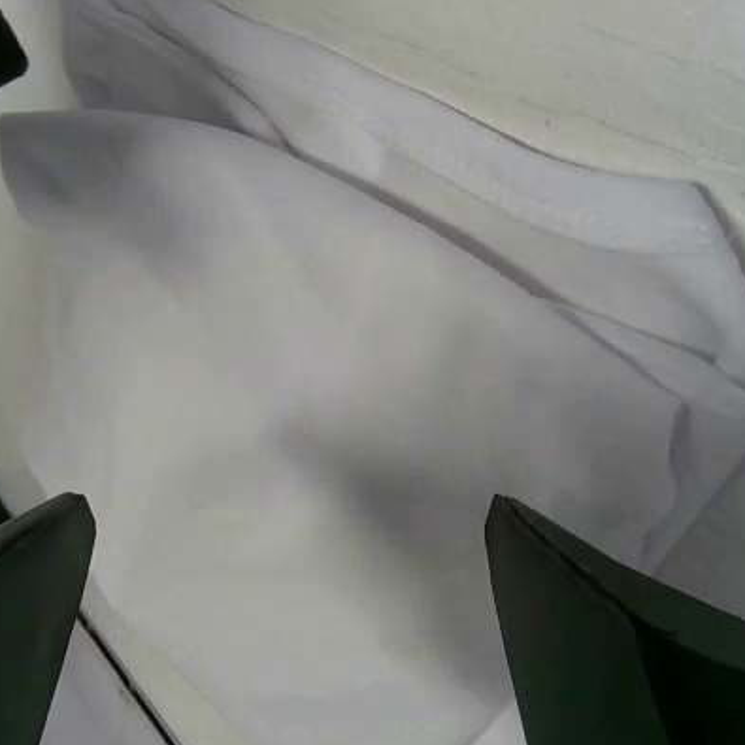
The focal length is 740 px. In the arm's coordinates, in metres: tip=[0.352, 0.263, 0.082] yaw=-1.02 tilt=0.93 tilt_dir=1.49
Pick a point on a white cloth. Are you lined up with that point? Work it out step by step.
White cloth: pixel (304, 370)
Where the gripper would land if lowered vertically: (480, 430)
Offset right in the image: about -0.058 m
Offset up in the image: about 0.004 m
Image right, in the arm's axes = (cos(yaw), sin(yaw)) = (cos(-1.02), sin(-1.02)) = (0.523, -0.852)
Image up, in the arm's axes = (-sin(yaw), cos(yaw)) = (0.852, 0.523)
Move = offset right * image right + offset up * image up = -0.058 * (0.523, -0.852) + 0.004 * (0.852, 0.523) = (-0.027, 0.052) m
Goal = tip + move = (0.352, 0.263) + (-0.027, 0.052) = (0.325, 0.315) m
Distance to move = sqrt((-0.027)^2 + 0.052^2) = 0.059 m
Lined up (within 0.02 m)? 0.059 >= 0.02, so no
